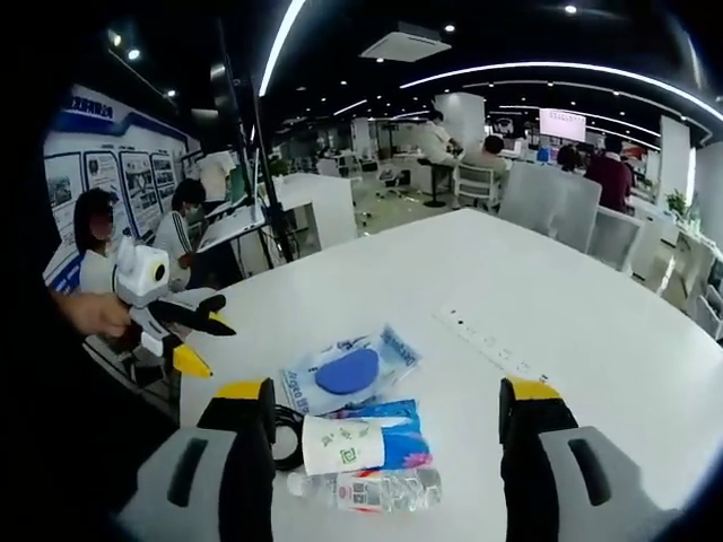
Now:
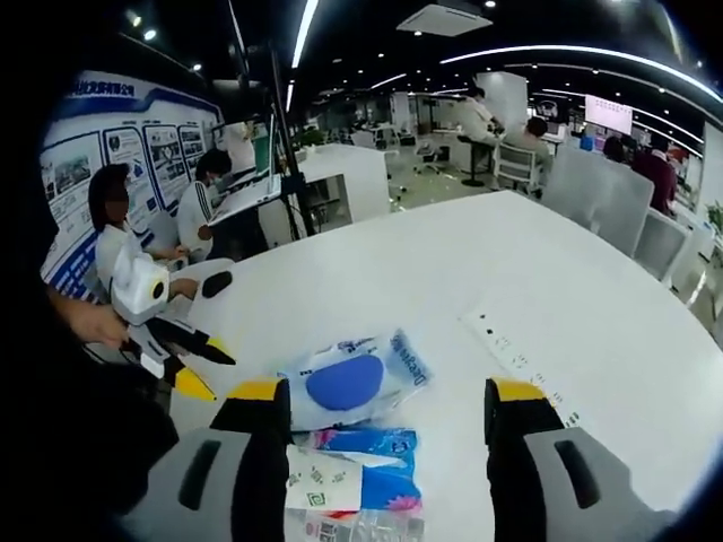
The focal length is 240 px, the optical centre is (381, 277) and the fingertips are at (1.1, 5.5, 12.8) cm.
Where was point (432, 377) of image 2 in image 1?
[420, 358]
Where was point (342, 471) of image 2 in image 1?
[366, 427]
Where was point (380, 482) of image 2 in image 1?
[395, 442]
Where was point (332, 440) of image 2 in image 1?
[348, 415]
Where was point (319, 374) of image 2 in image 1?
[324, 369]
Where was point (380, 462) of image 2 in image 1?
[393, 422]
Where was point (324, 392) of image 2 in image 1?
[332, 382]
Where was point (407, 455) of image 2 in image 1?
[412, 415]
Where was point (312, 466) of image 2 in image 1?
[340, 428]
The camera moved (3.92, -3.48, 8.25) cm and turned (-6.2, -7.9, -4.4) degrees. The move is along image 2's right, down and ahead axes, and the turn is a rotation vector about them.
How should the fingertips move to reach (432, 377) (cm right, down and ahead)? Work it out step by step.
Same point in image 1: (420, 358)
Lens distortion: too large to triangulate
Estimated depth ≈ 30.3 cm
Right of the camera ≈ 7.0 cm
Down from the camera ≈ 13.8 cm
Offset = (right, down, depth) − fingertips = (7.0, 13.8, 30.3) − (1.1, 5.5, 12.8) = (5.9, 8.3, 17.5) cm
Between the fingers? no
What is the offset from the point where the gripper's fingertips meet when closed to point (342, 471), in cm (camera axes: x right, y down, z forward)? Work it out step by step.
Same point in image 1: (366, 427)
Lens distortion: too large to triangulate
Estimated depth ≈ 15.8 cm
Right of the camera ≈ -3.4 cm
Down from the camera ≈ 17.2 cm
Offset = (right, down, depth) − fingertips = (-3.4, 17.2, 15.8) − (1.1, 5.5, 12.8) = (-4.5, 11.7, 3.0) cm
Between the fingers? no
